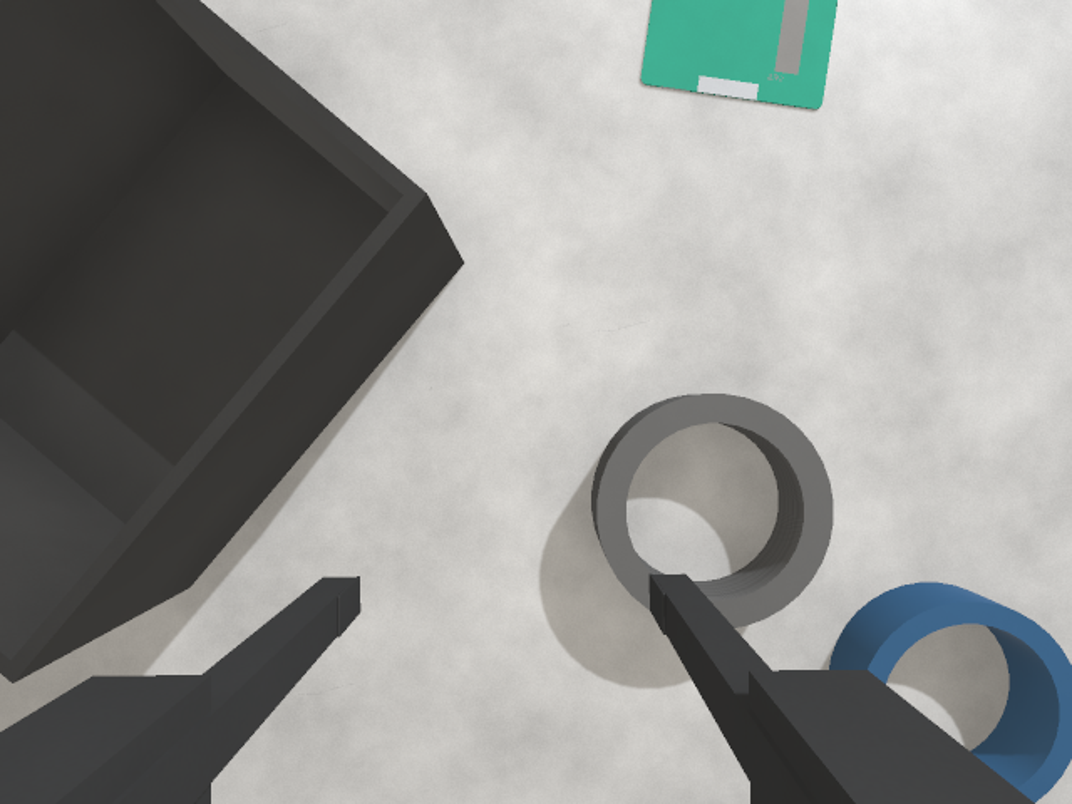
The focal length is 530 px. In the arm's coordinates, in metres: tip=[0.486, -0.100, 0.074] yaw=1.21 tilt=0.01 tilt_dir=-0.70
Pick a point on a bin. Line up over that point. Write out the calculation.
Bin: pixel (173, 300)
Spot straight below the gripper: (516, 524)
Gap right in the picture ≈ -0.159 m
Gap up in the picture ≈ 0.108 m
Picture right, in the arm's axes = (cos(yaw), sin(yaw)) = (cos(1.21), sin(1.21)) = (0.353, 0.936)
Picture up, in the arm's axes = (-sin(yaw), cos(yaw)) = (-0.936, 0.353)
Move = gap right * picture right + gap up * picture up = -0.159 * (0.353, 0.936) + 0.108 * (-0.936, 0.353) = (-0.157, -0.111) m
Target = tip + move = (0.486, -0.100) + (-0.157, -0.111) = (0.329, -0.211) m
Distance to move = sqrt((-0.157)^2 + (-0.111)^2) = 0.192 m
Already lined up (within 0.02 m)? 0.192 >= 0.02, so no
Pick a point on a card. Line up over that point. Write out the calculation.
Card: pixel (741, 49)
Spot straight below the gripper: (516, 524)
Gap right in the picture ≈ 0.107 m
Gap up in the picture ≈ 0.222 m
Picture right, in the arm's axes = (cos(yaw), sin(yaw)) = (cos(1.21), sin(1.21)) = (0.353, 0.936)
Picture up, in the arm's axes = (-sin(yaw), cos(yaw)) = (-0.936, 0.353)
Move = gap right * picture right + gap up * picture up = 0.107 * (0.353, 0.936) + 0.222 * (-0.936, 0.353) = (-0.170, 0.179) m
Target = tip + move = (0.486, -0.100) + (-0.170, 0.179) = (0.316, 0.079) m
Distance to move = sqrt((-0.170)^2 + 0.179^2) = 0.247 m
Already lined up (within 0.02 m)? 0.247 >= 0.02, so no
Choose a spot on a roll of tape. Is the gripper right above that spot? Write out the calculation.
Roll of tape: pixel (793, 521)
Spot straight below the gripper: (516, 524)
Gap right in the picture ≈ 0.124 m
Gap up in the picture ≈ 0.004 m
Picture right, in the arm's axes = (cos(yaw), sin(yaw)) = (cos(1.21), sin(1.21)) = (0.353, 0.936)
Picture up, in the arm's axes = (-sin(yaw), cos(yaw)) = (-0.936, 0.353)
Move = gap right * picture right + gap up * picture up = 0.124 * (0.353, 0.936) + 0.004 * (-0.936, 0.353) = (0.040, 0.117) m
Target = tip + move = (0.486, -0.100) + (0.040, 0.117) = (0.526, 0.017) m
Distance to move = sqrt(0.040^2 + 0.117^2) = 0.124 m
Lined up (within 0.02 m)? 0.124 >= 0.02, so no
